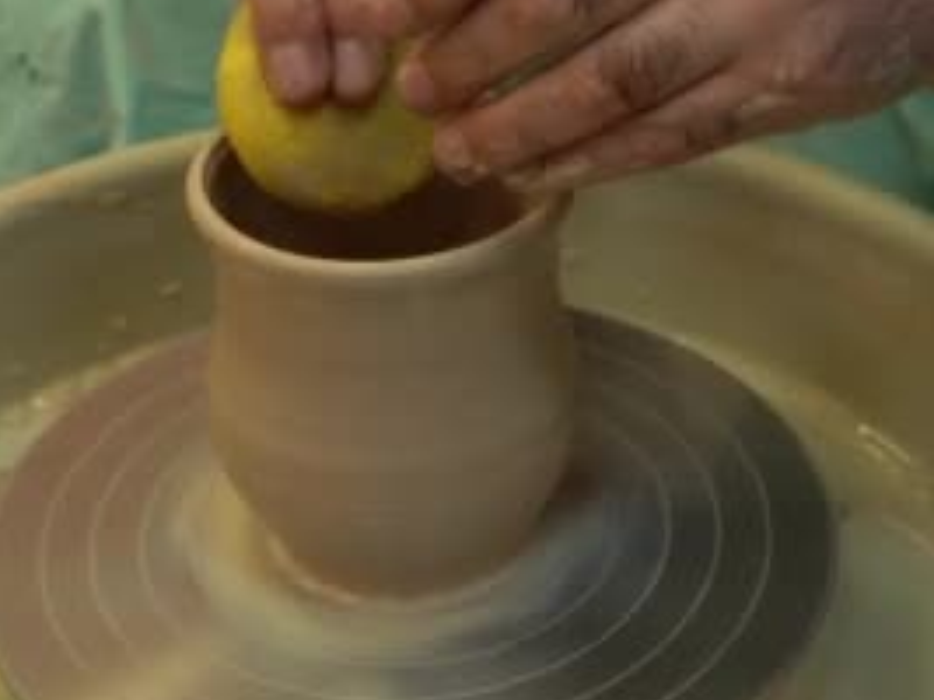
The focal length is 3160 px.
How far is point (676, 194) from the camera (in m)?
1.11
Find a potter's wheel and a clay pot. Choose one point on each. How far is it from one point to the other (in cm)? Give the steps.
Potter's wheel: at (428, 673), depth ~ 92.7 cm
Clay pot: at (386, 376), depth ~ 89.9 cm
Difference across the image ~ 8.8 cm
Depth difference = 92.7 - 89.9 = 2.8 cm
Total distance = sqrt(difference across the image**2 + depth difference**2) = sqrt(8.8**2 + 2.8**2) = 9.2 cm
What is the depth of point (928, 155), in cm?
108.3
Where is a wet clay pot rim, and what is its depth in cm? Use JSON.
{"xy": [362, 267], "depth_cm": 87.9}
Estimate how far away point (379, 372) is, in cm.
89.8
